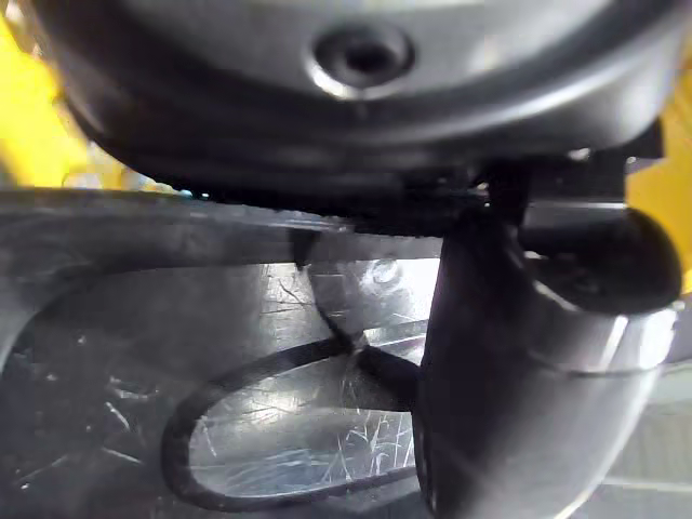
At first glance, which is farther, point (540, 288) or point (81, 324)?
point (81, 324)

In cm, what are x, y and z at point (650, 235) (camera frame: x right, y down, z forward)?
(3.6, -0.5, 4.0)

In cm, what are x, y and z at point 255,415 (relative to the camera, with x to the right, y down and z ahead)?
(-3.3, 4.3, 9.9)

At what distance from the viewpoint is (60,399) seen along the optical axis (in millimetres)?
67

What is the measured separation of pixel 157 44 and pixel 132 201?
2.1 centimetres

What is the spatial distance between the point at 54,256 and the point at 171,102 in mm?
30

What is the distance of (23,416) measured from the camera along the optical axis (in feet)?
0.198

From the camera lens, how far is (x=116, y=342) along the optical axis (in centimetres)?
7.5

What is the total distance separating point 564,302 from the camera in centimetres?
3.4

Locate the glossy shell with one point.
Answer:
[216,378]

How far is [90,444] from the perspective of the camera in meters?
0.076

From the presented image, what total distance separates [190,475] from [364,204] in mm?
92

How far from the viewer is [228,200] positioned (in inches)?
2.56

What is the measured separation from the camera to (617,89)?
0.117 feet

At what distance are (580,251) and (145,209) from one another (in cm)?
6.0

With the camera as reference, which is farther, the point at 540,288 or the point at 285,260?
the point at 285,260

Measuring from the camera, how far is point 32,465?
0.067 m

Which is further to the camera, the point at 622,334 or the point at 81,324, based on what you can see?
the point at 81,324
